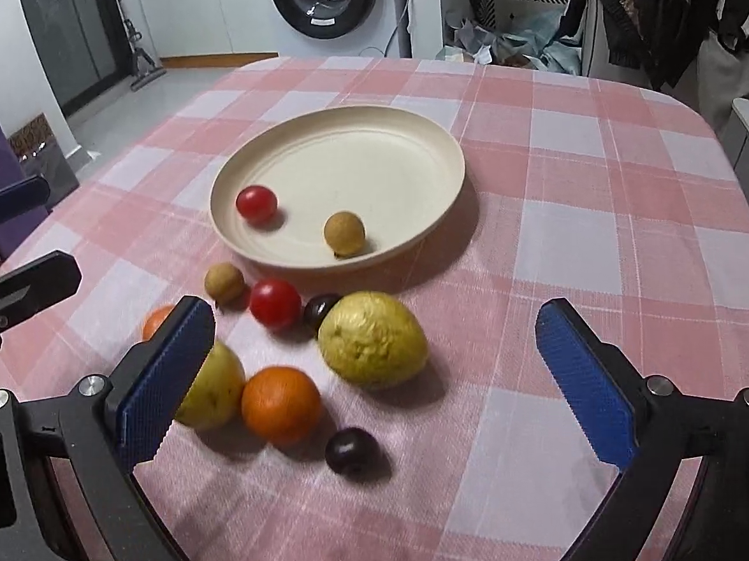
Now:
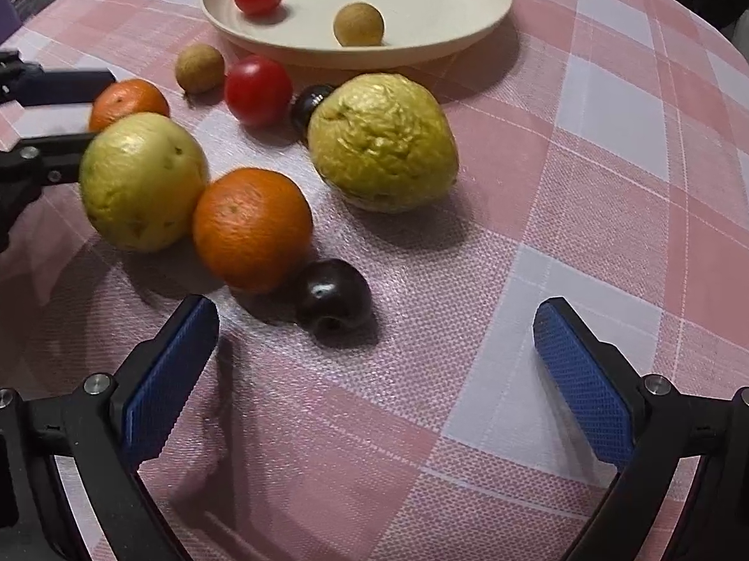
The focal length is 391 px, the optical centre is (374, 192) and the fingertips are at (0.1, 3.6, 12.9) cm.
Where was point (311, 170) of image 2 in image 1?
[323, 363]
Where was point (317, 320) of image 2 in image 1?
[345, 467]
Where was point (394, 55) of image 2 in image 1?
[375, 259]
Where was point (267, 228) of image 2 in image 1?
[296, 405]
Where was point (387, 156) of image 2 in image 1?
[373, 359]
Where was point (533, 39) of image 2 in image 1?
[491, 196]
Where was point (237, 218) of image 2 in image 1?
[273, 401]
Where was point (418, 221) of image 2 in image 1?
[409, 386]
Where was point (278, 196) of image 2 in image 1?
[300, 385]
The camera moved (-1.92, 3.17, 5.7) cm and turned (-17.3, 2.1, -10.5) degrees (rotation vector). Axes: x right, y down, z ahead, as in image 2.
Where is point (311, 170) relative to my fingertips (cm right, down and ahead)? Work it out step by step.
In image 1: (323, 363)
Lens distortion: too large to triangulate
Depth by eye ≈ 16.3 cm
Right of the camera = (x - centre x) · depth / focal length = (311 - 374) · 16.3 / 391 = -2.6 cm
Down from the camera = (y - centre y) · depth / focal length = (170 - 192) · 16.3 / 391 = -0.9 cm
From the fingertips = (right, down, depth) - fingertips = (-2.6, -0.9, 16.3) - (0.1, 3.6, 12.9) = (-2.7, -4.5, 3.4) cm
Between the fingers? no
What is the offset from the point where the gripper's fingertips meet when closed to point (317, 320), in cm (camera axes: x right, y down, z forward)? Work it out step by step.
In image 1: (345, 467)
Lens distortion: too large to triangulate
Depth by eye ≈ 11.2 cm
Right of the camera = (x - centre x) · depth / focal length = (317 - 374) · 11.2 / 391 = -1.6 cm
Down from the camera = (y - centre y) · depth / focal length = (320 - 192) · 11.2 / 391 = 3.7 cm
From the fingertips = (right, down, depth) - fingertips = (-1.6, 3.7, 11.2) - (0.1, 3.6, 12.9) = (-1.7, 0.1, -1.7) cm
Between the fingers? yes
